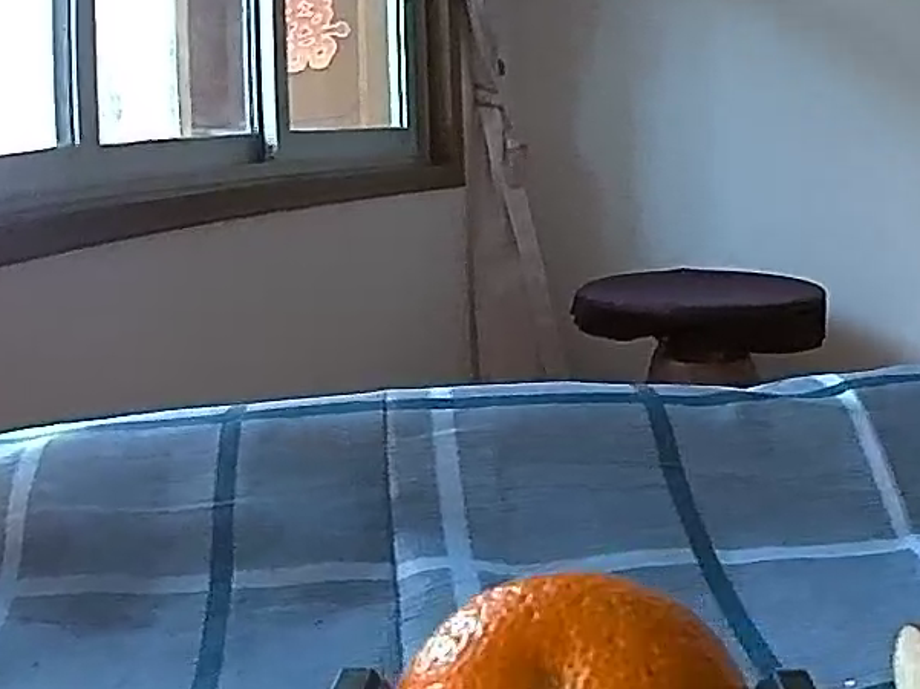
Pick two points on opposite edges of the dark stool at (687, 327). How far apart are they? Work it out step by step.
Physical size ~ 58.5 cm
Edge pixels: (577, 327), (827, 327)
Size in pixels = 827 - 577 = 250 px
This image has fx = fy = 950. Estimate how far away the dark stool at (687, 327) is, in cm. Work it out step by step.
Depth = focal length * physical size / size in pixels = 950 * 58.5 / 250 = 222.3 cm
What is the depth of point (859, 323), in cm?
252.2
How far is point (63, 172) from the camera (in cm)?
129.5
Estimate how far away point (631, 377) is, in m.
2.54
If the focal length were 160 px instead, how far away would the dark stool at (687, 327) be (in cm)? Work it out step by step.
Depth = focal length * physical size / size in pixels = 160 * 58.5 / 250 = 37.4 cm
